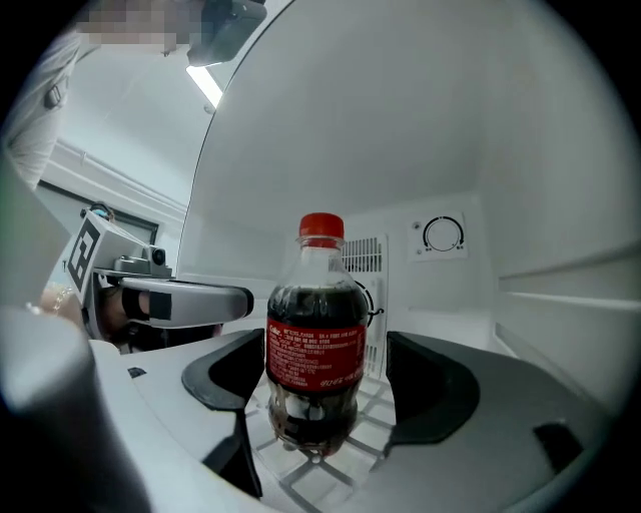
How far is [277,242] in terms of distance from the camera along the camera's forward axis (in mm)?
320

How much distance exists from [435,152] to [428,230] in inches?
3.30

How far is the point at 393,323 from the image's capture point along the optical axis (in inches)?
6.31

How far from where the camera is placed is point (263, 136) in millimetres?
102

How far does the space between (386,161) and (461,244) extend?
0.371ft

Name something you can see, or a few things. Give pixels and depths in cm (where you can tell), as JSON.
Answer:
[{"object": "cola bottle", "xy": [312, 342]}, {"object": "dial", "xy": [443, 235], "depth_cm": 13.7}]

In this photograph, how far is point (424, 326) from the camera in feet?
0.448

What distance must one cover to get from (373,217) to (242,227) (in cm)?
23.0

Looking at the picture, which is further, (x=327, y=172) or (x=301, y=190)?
(x=301, y=190)

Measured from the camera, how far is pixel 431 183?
13.0cm

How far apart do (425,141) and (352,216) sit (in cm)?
14.2

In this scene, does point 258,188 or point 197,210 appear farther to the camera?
point 197,210

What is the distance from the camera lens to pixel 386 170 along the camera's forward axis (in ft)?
0.427

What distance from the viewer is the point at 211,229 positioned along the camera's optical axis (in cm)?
22.8

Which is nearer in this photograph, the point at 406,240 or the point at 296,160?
the point at 296,160

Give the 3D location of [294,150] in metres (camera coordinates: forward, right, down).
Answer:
(0.118, -0.024, -0.093)

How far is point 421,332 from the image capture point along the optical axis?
0.450 ft

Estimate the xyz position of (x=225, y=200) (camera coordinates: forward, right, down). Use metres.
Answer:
(0.190, -0.138, -0.079)
